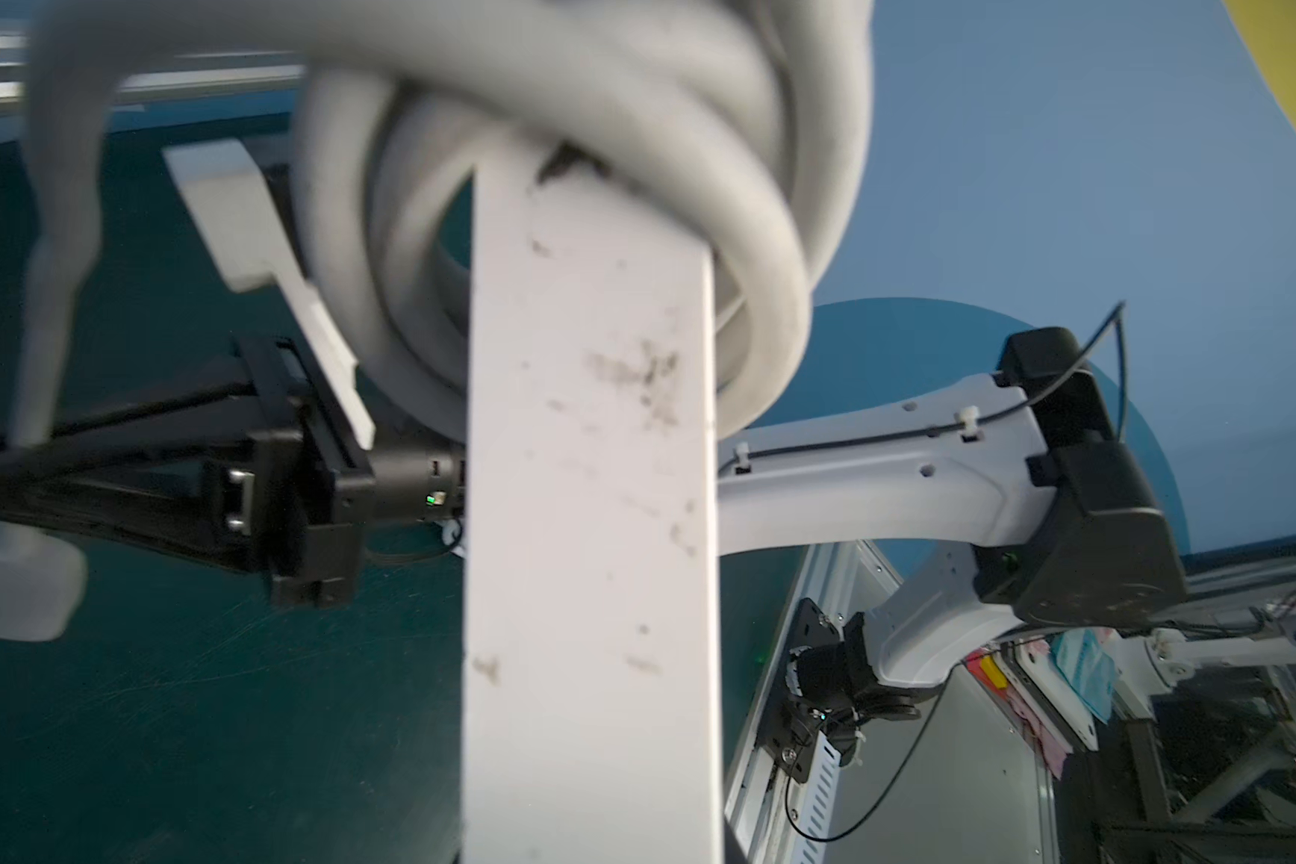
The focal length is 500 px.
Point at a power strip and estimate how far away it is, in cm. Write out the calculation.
Pixel: (586, 500)
Edges: (466, 514), (717, 514)
Span in pixels = 717 - 466 = 251 px
Physical span ≈ 2.6 cm
Distance = focal length × physical span / span in pixels = 500 × 2.6 / 251 = 5.2 cm
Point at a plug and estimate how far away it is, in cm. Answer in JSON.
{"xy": [4, 580], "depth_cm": 14.7}
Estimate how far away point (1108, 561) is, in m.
0.23
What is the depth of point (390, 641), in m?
0.35
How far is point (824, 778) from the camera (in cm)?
53.6
